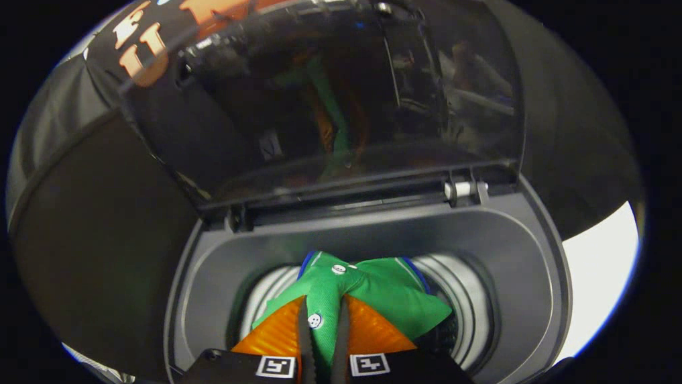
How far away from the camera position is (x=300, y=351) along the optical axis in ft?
0.23

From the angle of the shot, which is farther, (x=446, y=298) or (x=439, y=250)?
(x=439, y=250)

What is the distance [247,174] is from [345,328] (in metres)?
0.21

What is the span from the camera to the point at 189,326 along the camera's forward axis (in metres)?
0.13

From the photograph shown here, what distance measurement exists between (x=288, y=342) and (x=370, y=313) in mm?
51

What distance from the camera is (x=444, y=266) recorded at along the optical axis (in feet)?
0.69

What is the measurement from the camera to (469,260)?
19.9 cm

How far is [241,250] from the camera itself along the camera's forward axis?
0.726 ft

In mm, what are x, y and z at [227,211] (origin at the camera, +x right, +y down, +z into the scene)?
(-132, 24, 232)

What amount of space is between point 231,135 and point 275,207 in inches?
4.12

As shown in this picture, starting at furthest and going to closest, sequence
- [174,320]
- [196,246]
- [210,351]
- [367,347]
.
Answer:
1. [196,246]
2. [174,320]
3. [367,347]
4. [210,351]

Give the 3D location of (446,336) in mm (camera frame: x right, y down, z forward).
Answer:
(110, 159, 153)

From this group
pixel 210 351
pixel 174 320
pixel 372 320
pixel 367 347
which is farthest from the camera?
pixel 174 320

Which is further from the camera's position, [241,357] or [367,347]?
[367,347]

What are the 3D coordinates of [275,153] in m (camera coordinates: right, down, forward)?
(-0.068, -0.048, 0.224)

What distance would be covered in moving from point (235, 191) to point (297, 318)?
188 mm

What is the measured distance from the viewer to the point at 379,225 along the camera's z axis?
0.651 feet

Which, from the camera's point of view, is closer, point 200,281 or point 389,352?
point 389,352

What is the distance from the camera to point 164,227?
0.22 meters

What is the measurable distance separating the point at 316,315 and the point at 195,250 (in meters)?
0.20

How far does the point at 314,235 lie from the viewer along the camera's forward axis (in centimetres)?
21.1

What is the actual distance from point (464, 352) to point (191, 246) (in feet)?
1.11

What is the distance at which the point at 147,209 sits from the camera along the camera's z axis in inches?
7.93
